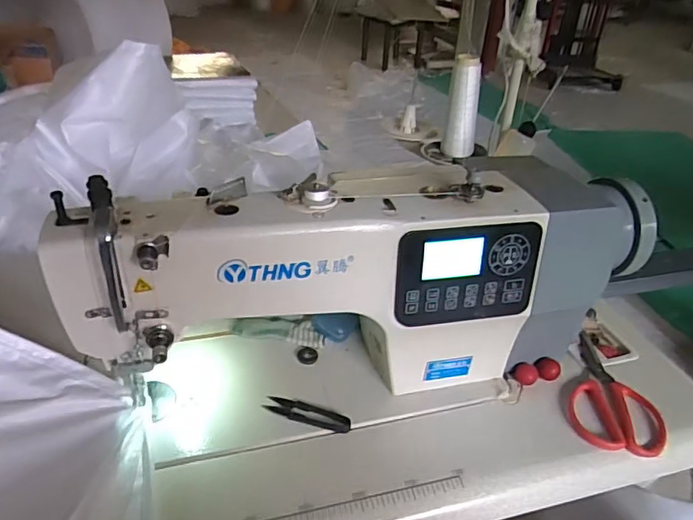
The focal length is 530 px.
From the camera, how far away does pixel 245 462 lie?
51.7cm

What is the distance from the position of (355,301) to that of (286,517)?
20.6cm

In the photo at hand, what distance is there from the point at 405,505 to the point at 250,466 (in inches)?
6.00

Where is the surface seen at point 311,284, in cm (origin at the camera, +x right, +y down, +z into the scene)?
(-3.3, 2.3, 49.5)

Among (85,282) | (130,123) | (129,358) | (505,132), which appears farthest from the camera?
(130,123)

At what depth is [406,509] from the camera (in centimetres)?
49.6

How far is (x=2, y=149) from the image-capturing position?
1.00m

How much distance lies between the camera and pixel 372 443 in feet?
1.79

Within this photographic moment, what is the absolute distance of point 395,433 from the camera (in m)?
0.56

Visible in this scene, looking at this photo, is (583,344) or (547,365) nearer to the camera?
(547,365)

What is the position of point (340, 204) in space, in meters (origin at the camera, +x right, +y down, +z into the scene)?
(-0.005, -0.053, 0.504)

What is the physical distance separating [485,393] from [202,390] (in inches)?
12.84

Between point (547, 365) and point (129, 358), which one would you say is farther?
point (547, 365)

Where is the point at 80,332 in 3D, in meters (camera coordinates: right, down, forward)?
(-0.233, 0.063, 0.462)

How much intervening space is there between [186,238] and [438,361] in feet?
1.03

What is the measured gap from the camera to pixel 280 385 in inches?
24.10

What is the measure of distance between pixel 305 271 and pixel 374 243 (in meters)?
0.07

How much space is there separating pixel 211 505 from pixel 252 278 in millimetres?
211

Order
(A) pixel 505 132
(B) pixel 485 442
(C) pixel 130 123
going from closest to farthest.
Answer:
1. (B) pixel 485 442
2. (A) pixel 505 132
3. (C) pixel 130 123

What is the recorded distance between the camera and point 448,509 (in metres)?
0.50

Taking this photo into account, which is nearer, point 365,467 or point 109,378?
point 365,467

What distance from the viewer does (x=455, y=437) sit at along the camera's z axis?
569 millimetres

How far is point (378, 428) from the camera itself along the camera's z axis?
0.56 metres
